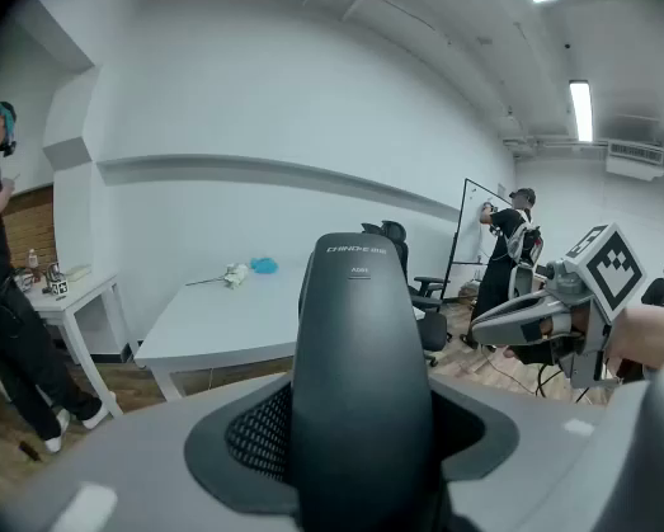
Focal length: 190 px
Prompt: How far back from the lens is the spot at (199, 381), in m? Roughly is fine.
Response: Roughly 1.05 metres

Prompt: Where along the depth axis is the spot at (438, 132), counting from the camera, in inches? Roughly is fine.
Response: Roughly 68 inches

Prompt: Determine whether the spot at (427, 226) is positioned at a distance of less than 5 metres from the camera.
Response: Yes

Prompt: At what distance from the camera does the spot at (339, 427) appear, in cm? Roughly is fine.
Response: Roughly 6 centimetres

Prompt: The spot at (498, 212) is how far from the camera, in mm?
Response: Roughly 1314 millimetres

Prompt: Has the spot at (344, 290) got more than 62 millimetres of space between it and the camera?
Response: Yes

